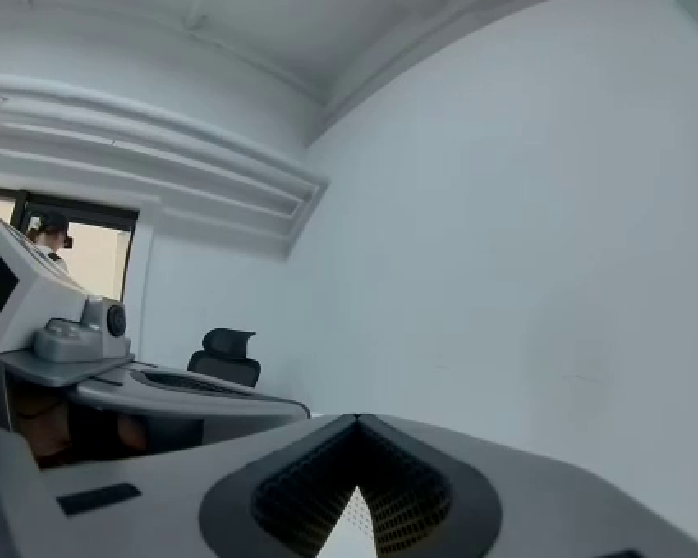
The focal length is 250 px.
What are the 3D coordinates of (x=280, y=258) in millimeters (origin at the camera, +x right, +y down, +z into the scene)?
(-512, -153, 1816)

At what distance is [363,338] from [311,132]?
1.762 meters

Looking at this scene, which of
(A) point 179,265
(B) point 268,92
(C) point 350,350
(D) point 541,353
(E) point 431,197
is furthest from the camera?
(B) point 268,92

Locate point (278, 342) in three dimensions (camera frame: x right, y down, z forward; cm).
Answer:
(-51.2, 45.3, 173.6)

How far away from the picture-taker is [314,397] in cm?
132.8

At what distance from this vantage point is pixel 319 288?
4.681ft

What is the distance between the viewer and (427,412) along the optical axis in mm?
803

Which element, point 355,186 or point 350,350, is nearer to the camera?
point 350,350

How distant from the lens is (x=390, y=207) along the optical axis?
3.598 ft

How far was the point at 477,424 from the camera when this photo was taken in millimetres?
664

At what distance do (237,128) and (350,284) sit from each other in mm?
1413

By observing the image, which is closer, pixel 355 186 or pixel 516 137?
pixel 516 137

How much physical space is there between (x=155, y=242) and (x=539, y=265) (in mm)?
1888

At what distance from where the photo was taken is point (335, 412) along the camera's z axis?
1175mm

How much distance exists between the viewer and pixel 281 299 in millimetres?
1768

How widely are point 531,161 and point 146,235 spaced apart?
1.907 meters

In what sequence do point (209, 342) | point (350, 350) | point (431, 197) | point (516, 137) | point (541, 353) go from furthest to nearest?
point (209, 342) → point (350, 350) → point (431, 197) → point (516, 137) → point (541, 353)

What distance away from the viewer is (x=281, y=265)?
71.52 inches

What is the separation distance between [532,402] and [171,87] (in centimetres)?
250.9

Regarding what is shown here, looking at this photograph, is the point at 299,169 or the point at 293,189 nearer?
the point at 299,169

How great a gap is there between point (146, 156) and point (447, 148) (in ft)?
5.501

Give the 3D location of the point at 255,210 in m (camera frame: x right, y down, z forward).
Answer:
(-0.676, -0.492, 1.719)

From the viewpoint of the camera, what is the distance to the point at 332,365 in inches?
49.02
